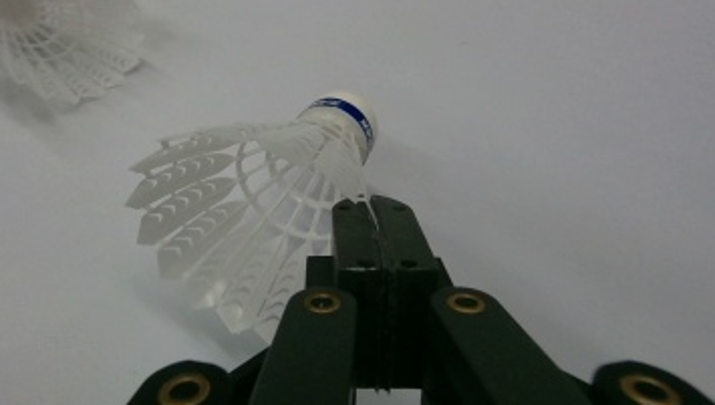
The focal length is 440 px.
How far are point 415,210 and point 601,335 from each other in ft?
0.23

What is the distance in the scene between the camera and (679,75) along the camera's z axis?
218mm

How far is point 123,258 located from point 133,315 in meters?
0.02

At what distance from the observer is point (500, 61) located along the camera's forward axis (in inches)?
8.66

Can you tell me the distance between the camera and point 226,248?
13.7 centimetres

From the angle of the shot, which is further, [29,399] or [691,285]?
[691,285]

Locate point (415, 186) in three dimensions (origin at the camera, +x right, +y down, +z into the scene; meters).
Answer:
(0.022, -0.006, 0.171)

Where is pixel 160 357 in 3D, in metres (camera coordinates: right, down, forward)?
(-0.059, 0.046, 0.127)

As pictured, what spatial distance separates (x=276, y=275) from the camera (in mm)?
131

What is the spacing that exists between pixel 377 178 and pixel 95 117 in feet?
0.42

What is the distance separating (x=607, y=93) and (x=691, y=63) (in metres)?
0.05

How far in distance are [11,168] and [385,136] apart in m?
0.15

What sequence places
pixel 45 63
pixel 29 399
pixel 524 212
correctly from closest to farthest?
pixel 29 399
pixel 524 212
pixel 45 63

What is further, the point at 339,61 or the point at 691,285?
the point at 339,61

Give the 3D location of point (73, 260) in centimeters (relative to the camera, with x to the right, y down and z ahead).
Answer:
(-9.8, 2.0, 14.5)

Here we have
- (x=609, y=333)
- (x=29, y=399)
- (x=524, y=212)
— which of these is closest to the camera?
(x=29, y=399)

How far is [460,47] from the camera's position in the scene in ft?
0.74

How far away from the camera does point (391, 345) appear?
75mm

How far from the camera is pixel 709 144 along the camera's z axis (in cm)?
19.0

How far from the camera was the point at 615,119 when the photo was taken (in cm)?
19.7

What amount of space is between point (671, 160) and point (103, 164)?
230 mm

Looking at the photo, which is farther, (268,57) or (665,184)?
(268,57)

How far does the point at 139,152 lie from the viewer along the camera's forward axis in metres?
0.18
